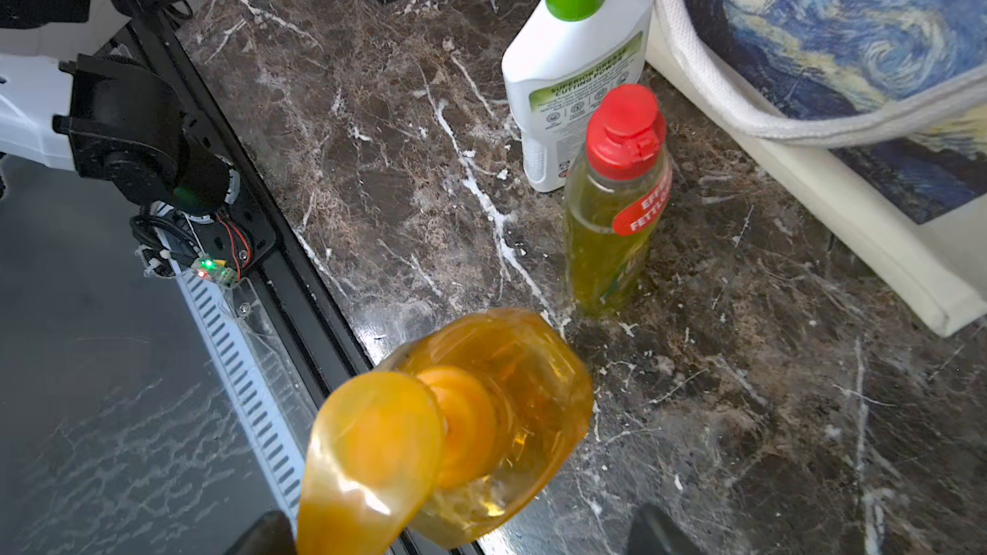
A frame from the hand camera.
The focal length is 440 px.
If someone pokes the right side of the marble near (864, 455) from the camera's perspective, does it slide farther or closer with respect to the small orange bottle near (478, 398)? Answer in JSON.

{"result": "closer"}

If the goal is to get the marble near (864, 455) farther from the photo's vertical midline, should I tap its right or left side? Answer in JSON.

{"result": "left"}

